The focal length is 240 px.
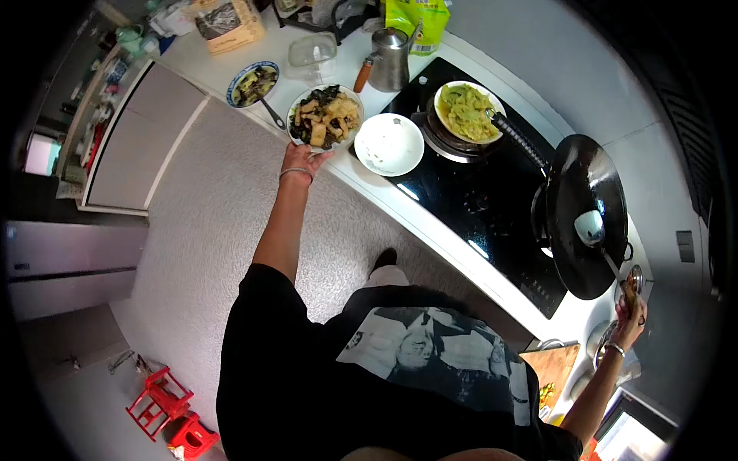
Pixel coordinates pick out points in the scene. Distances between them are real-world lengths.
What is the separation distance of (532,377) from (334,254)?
48.48 inches

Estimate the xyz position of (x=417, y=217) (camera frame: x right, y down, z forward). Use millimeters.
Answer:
(116, -55, 547)

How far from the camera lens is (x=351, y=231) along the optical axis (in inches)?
53.69

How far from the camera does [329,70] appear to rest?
0.538 metres

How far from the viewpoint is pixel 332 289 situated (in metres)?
1.374

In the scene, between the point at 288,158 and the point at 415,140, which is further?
the point at 415,140

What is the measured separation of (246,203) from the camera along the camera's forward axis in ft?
4.473

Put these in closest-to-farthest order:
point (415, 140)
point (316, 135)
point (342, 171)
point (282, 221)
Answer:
point (282, 221) < point (316, 135) < point (415, 140) < point (342, 171)

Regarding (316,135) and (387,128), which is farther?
(387,128)

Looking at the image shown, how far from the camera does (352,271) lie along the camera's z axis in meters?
1.368

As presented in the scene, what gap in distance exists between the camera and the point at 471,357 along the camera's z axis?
0.223m

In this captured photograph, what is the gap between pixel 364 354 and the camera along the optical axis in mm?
217

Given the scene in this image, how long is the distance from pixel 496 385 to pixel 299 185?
1.435ft

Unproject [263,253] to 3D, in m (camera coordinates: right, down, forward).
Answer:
(-0.177, 0.021, 0.372)

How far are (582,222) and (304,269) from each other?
1354 mm

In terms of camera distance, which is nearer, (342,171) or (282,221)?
(282,221)

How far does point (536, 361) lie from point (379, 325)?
23.98 inches

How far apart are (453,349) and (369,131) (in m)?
0.473

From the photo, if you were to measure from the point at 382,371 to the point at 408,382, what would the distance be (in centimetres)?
2.7

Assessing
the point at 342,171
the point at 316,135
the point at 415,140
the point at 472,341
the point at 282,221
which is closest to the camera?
the point at 472,341

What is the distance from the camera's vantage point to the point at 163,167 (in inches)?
54.78

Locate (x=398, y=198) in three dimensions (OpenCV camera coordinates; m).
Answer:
(0.071, -0.101, 0.549)

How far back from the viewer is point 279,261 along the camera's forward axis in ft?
1.203
